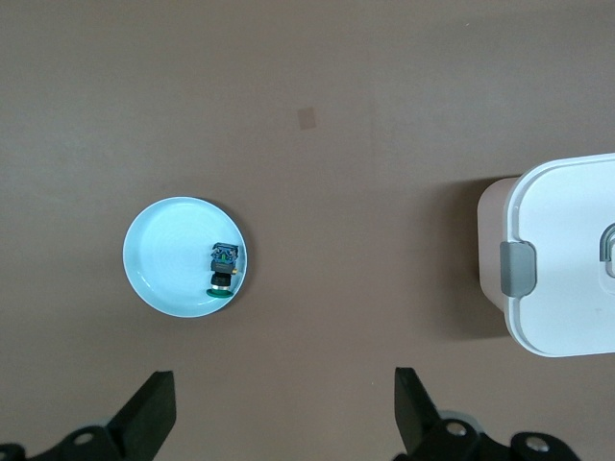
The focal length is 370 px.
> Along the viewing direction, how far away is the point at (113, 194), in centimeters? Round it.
The camera is 56 cm from the point at (113, 194).
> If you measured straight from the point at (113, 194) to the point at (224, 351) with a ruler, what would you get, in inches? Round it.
About 12 in apart.
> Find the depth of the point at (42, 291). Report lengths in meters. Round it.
0.58 m from the camera.
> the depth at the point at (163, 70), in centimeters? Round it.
Looks like 53 cm.
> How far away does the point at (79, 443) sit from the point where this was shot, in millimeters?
The point at (79, 443) sits about 100 mm away.
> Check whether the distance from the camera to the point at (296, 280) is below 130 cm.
Yes.
